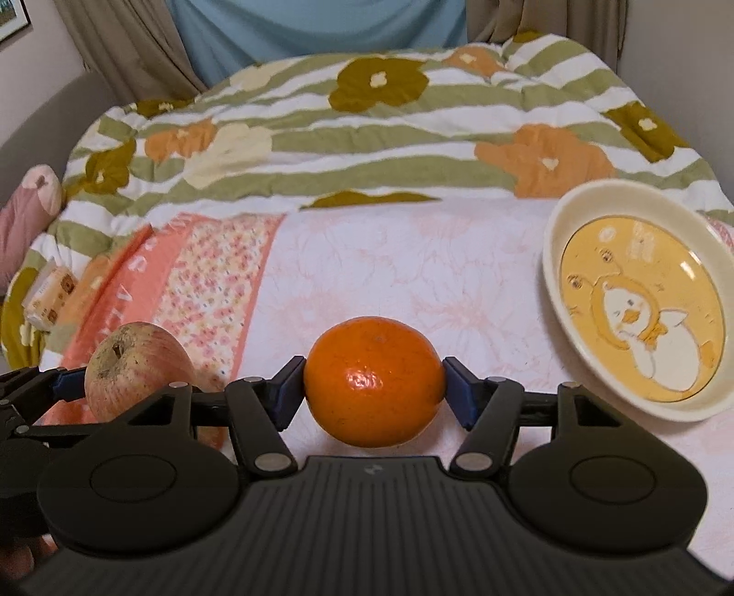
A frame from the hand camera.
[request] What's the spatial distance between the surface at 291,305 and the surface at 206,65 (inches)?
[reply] 58.5 in
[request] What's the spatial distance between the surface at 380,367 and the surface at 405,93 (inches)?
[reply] 29.5 in
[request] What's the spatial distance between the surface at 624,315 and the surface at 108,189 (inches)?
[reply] 41.9 in
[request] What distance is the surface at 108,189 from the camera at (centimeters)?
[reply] 70.1 cm
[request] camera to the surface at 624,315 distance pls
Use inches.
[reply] 7.4 in
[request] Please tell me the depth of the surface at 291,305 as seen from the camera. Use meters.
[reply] 0.246 m
